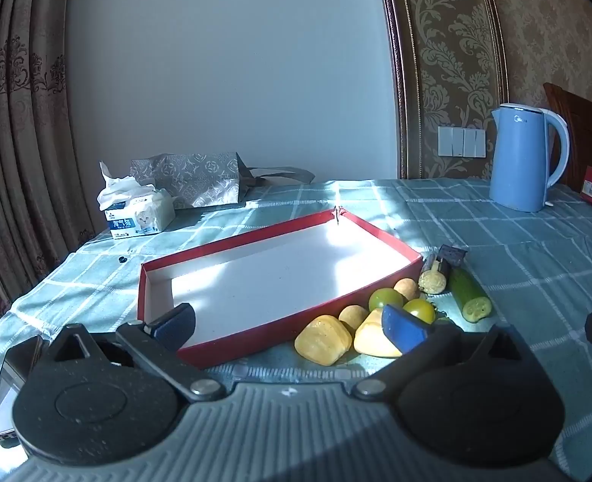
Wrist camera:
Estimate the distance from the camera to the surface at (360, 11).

The surface at (360, 11) sits about 63.2 cm away.

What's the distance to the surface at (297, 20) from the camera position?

About 67.5 cm from the camera.

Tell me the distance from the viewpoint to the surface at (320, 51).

I'd estimate 71.6 cm.

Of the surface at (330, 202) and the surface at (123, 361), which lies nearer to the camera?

The surface at (123, 361) sits closer.

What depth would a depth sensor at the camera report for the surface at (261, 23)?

68.9 cm, roughly.

